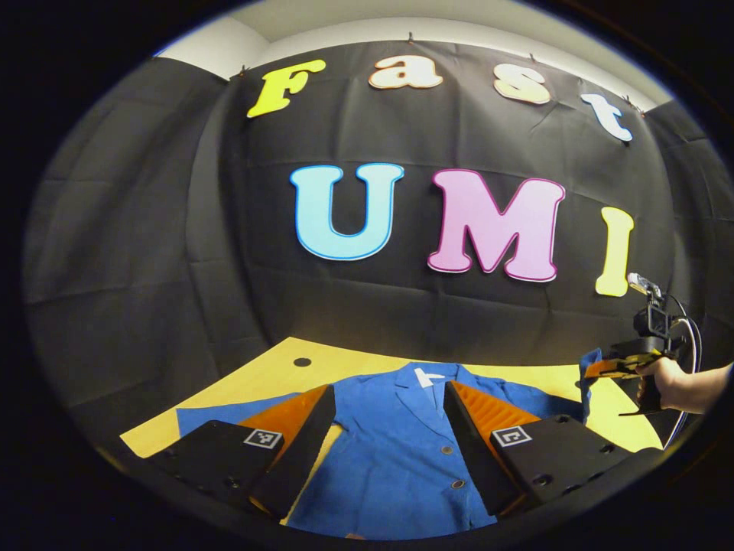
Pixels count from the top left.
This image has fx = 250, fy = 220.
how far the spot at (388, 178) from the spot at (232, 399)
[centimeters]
72.2 centimeters
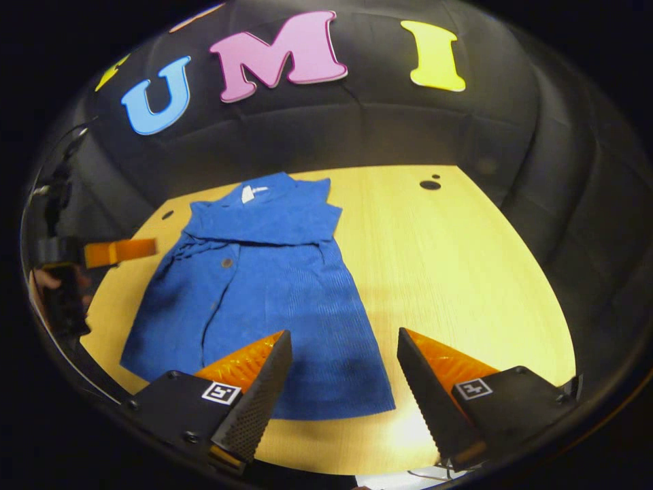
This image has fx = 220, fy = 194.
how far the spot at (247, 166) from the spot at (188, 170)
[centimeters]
24.4 centimeters
